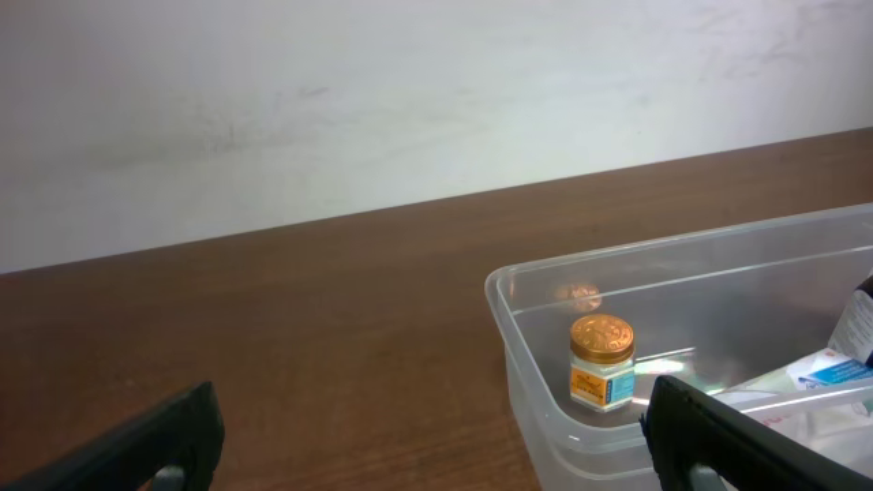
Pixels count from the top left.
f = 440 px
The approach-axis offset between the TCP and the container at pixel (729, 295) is 20 centimeters.
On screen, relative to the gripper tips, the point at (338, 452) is lower.
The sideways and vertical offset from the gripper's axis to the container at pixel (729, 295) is 21 centimeters right and 10 centimeters down.
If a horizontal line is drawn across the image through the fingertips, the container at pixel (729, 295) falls above it.
